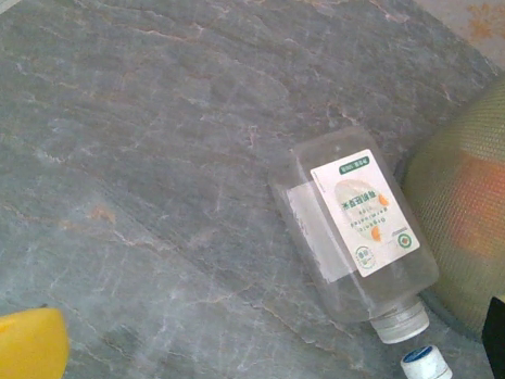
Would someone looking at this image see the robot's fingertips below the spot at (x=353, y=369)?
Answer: no
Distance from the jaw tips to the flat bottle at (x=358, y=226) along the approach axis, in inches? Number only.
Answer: 7.8
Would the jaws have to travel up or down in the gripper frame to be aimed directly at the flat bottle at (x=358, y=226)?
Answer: down
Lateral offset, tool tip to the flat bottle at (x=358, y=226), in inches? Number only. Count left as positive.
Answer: -2.5
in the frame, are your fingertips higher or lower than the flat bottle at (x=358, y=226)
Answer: lower
